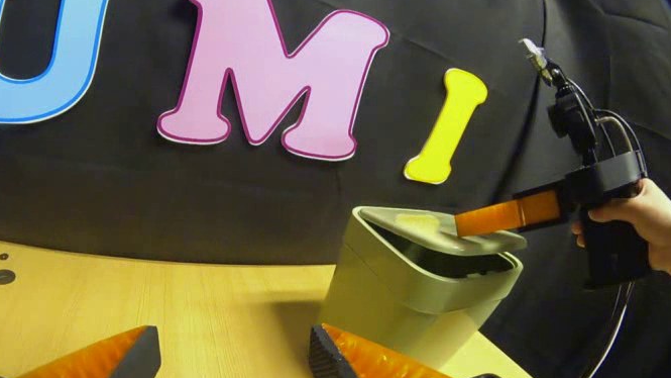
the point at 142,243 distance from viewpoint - 53 cm
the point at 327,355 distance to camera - 12 cm
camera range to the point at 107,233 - 49 cm
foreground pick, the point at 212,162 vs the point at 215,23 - The point at 215,23
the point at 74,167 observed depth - 39 cm
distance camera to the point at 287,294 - 62 cm
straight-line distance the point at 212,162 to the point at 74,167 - 24 cm
